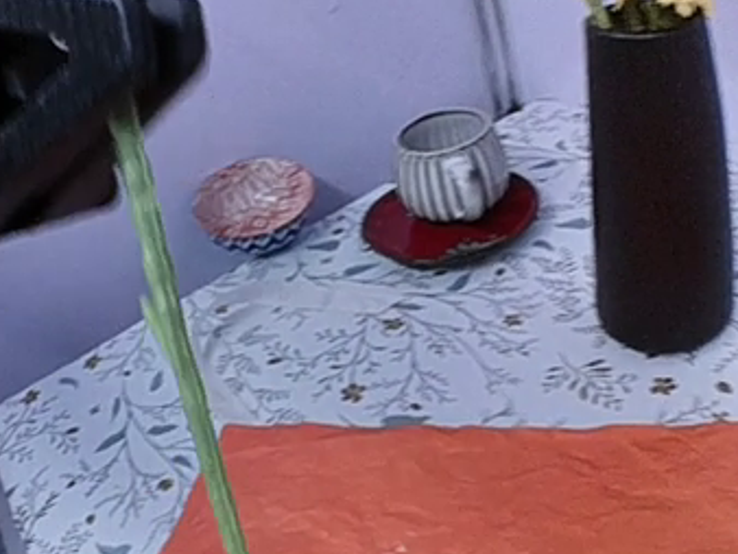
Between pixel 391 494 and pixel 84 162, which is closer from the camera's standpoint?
pixel 84 162

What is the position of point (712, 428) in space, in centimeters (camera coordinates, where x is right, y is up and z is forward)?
(20.3, -8.9, 40.1)

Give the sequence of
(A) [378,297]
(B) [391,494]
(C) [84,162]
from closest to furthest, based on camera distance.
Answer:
(C) [84,162] → (B) [391,494] → (A) [378,297]

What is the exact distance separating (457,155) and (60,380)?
1.262 feet

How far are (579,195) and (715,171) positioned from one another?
0.27 m

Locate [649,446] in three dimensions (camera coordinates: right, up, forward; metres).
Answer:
(0.163, -0.097, 0.403)

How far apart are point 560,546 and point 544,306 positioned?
0.691ft

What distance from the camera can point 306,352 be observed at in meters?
0.56

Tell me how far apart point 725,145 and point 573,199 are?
25.7 cm

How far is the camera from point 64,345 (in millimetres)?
681

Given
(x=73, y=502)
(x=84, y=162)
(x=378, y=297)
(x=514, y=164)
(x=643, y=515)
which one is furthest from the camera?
(x=514, y=164)

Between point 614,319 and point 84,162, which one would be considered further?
point 614,319

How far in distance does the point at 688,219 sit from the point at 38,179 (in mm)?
366

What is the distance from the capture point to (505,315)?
540mm

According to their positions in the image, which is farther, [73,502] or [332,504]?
[73,502]

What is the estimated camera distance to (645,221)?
413mm

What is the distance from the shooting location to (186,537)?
426 mm

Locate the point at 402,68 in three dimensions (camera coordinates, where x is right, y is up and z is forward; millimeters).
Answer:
(39, 233, 811)

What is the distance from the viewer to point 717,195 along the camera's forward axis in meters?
0.40

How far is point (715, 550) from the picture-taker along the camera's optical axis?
0.33m

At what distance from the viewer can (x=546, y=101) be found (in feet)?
2.78

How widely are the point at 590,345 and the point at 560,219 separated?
171mm

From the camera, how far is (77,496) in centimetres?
47.3
